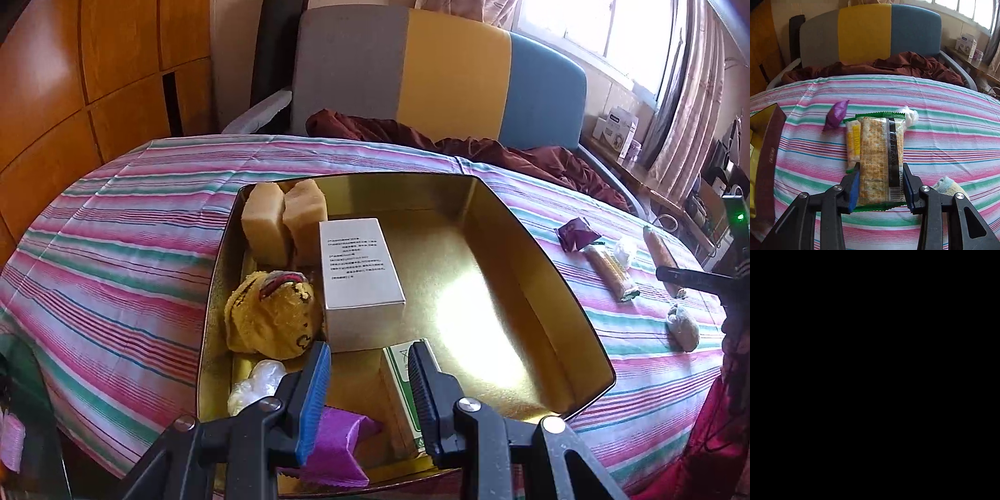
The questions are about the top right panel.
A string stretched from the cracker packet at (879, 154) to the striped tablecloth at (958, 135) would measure 21.4 cm.
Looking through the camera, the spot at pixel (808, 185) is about 15.7 cm away.
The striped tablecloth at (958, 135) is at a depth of 21.8 cm.
